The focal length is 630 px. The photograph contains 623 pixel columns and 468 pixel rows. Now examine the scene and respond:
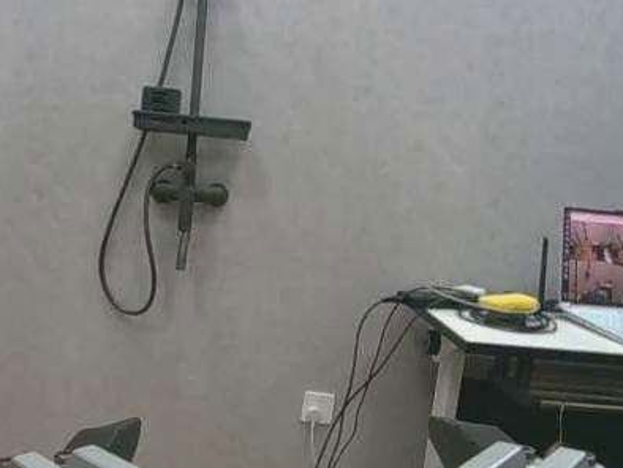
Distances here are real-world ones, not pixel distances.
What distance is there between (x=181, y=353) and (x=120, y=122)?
2.033 feet

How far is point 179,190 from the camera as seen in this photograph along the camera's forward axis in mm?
1506

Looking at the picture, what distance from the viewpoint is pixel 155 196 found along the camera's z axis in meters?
1.548

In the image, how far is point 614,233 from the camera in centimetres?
154.4

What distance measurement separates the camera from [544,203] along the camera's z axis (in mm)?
1706

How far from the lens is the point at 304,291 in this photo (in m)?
1.655

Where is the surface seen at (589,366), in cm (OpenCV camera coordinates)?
(55.8, 26.9, 129.1)

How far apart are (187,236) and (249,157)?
10.43 inches

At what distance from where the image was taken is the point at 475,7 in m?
1.636

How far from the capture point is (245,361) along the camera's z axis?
165.5 cm

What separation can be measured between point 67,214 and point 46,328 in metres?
0.311

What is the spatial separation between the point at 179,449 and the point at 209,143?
0.836 metres

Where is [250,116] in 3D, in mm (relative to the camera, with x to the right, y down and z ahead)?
(-157, -296, 1598)

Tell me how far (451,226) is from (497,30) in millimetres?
499

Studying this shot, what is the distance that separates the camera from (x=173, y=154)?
157.4 cm

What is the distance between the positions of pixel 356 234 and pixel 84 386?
83.7cm

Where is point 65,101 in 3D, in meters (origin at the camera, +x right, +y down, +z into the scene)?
(-0.618, -0.332, 1.542)

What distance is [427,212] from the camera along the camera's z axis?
1673 mm
